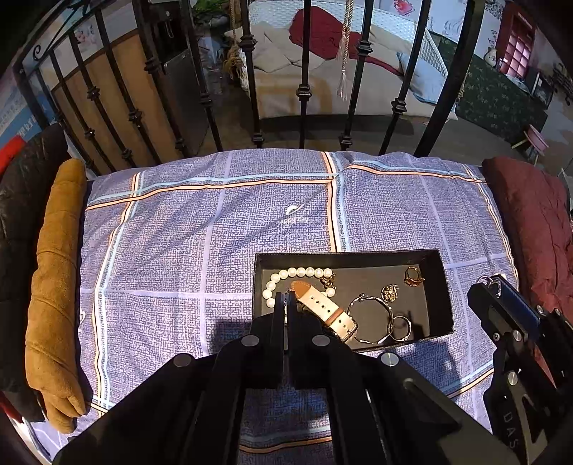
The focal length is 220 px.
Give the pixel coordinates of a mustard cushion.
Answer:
[53,286]

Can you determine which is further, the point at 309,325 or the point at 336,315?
the point at 336,315

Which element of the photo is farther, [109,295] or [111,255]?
[111,255]

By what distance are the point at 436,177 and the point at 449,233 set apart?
0.346 ft

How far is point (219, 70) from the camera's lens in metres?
1.215

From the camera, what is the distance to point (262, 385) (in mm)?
64

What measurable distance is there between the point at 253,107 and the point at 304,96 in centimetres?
12.2

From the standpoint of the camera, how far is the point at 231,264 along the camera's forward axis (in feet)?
0.783

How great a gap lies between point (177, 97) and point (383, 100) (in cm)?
92.0

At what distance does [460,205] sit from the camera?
0.891 ft

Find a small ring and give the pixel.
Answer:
(401, 327)

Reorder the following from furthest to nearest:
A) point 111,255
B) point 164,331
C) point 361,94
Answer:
point 361,94 > point 111,255 > point 164,331

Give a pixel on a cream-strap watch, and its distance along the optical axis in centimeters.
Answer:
[322, 308], 16.5 centimeters

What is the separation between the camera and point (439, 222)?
26.3 centimetres

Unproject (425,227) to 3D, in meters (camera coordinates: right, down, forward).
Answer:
(0.194, -0.019, 0.261)

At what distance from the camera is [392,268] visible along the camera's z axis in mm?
239

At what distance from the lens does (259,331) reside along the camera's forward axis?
9.0cm

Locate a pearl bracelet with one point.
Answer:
(300,272)

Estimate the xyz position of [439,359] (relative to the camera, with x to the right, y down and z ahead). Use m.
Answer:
(0.179, 0.139, 0.183)

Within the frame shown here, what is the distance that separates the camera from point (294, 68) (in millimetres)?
860

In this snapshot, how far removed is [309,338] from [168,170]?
33.0 cm

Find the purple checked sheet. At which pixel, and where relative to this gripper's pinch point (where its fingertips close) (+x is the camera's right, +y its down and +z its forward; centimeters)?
[178,268], offset (-12.5, -0.3, 10.3)

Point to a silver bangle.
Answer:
[369, 317]
